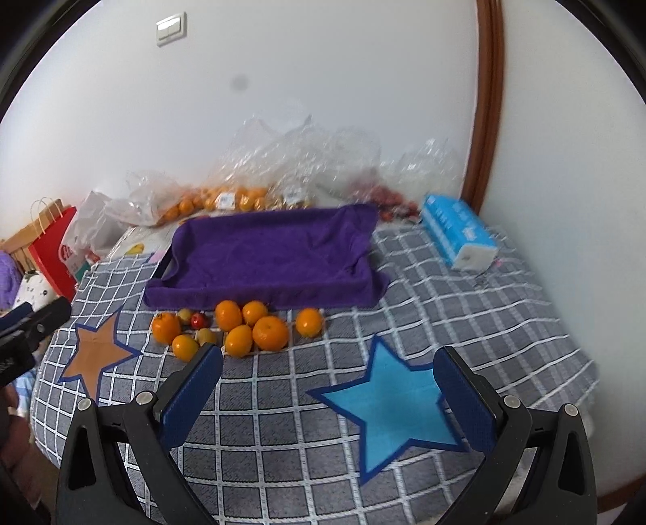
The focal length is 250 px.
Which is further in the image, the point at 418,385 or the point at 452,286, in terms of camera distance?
the point at 452,286

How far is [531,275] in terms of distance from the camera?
1.254 ft

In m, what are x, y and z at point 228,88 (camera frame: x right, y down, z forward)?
(-0.233, -0.439, 0.428)

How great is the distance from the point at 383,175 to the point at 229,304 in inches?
17.39

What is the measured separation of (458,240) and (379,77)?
1.394 ft

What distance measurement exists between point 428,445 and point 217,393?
227 millimetres

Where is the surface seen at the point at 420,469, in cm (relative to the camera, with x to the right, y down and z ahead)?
(9.0, 18.6, 17.3)

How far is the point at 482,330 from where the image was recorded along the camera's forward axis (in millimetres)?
284

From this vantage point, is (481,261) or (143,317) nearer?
(143,317)

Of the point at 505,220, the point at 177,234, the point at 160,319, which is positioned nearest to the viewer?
the point at 160,319

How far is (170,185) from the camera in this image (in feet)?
1.497

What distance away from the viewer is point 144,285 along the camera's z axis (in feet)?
1.151

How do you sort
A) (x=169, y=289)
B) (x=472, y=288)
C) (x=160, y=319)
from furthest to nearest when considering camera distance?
(x=472, y=288), (x=169, y=289), (x=160, y=319)

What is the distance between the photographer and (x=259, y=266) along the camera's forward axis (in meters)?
0.384

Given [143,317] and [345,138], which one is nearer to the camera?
[143,317]

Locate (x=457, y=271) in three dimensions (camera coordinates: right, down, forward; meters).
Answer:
(0.214, -0.006, 0.370)

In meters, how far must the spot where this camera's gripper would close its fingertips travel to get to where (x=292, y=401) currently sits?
0.139

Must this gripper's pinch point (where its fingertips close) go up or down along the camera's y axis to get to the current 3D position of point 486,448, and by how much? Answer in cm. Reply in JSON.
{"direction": "down", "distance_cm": 2.1}

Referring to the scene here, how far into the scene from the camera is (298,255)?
402 mm

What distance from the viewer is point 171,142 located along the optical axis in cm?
49.0

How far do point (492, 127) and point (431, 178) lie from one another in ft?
0.819

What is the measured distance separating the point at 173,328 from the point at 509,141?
772mm

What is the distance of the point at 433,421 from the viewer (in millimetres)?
208

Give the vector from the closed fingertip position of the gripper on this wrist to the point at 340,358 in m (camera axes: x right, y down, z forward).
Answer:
(0.014, 0.057, 0.141)

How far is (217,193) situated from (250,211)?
4.29 inches

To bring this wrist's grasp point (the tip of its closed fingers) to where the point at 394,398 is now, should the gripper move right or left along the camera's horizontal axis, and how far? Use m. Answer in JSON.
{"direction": "right", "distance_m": 0.069}

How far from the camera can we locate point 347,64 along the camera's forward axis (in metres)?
0.415
